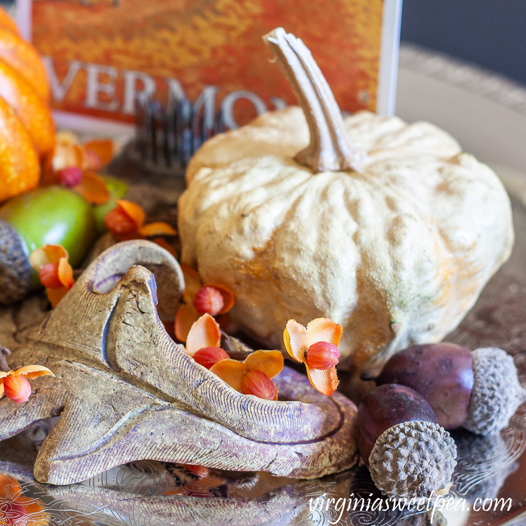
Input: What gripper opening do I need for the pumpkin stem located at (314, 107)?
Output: 10 mm
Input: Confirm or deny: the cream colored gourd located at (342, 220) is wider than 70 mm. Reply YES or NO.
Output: YES
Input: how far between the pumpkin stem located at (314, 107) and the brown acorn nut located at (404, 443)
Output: 109 mm
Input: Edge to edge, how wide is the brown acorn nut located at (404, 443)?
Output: 21 mm
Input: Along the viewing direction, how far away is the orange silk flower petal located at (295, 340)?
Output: 236 mm
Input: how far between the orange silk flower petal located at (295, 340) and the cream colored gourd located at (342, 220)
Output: 41 mm
